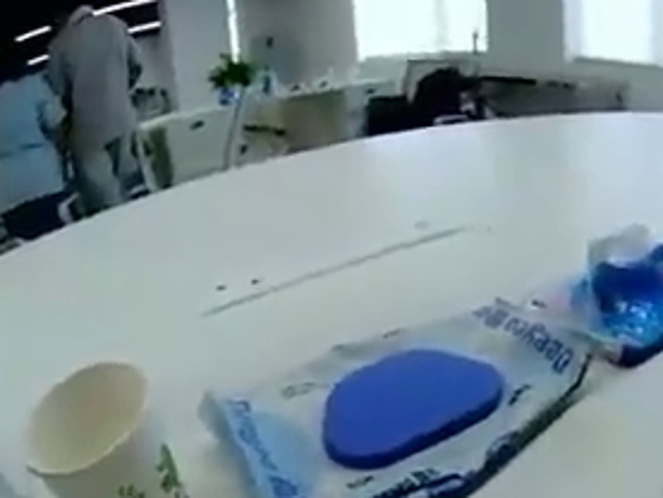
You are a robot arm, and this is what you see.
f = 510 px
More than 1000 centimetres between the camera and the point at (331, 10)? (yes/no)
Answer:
No
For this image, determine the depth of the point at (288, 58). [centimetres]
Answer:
Approximately 558.2 centimetres.
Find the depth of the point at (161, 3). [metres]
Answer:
It's about 5.024 metres away.
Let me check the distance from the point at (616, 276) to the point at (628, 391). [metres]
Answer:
It's about 0.094 metres.
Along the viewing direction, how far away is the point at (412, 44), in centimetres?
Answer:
379.0 centimetres.
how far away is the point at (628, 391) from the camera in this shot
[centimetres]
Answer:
26.0 centimetres.
